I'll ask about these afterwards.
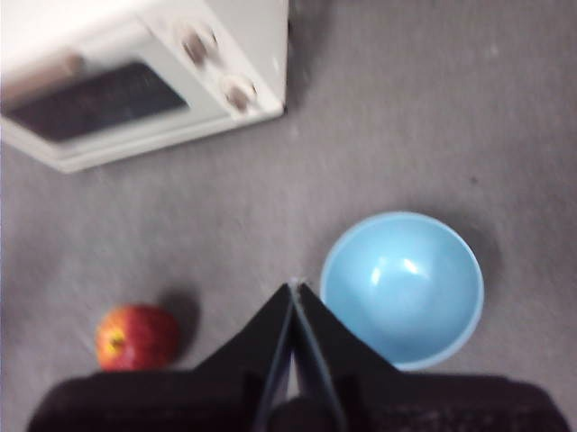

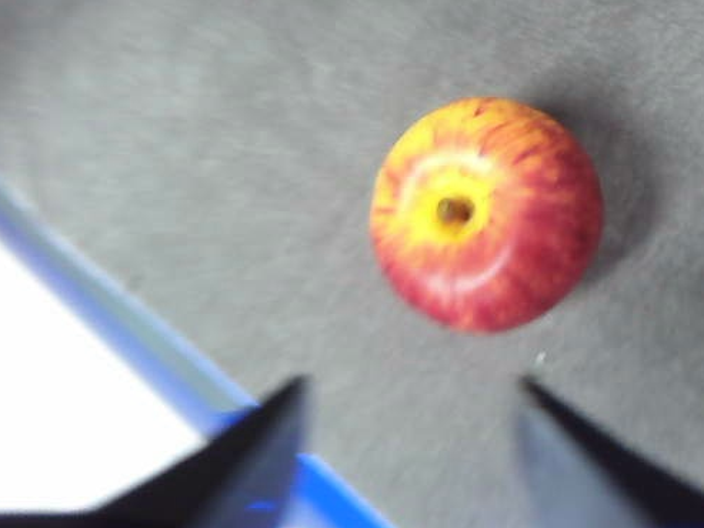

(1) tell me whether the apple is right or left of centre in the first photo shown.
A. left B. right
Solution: A
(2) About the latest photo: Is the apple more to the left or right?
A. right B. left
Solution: A
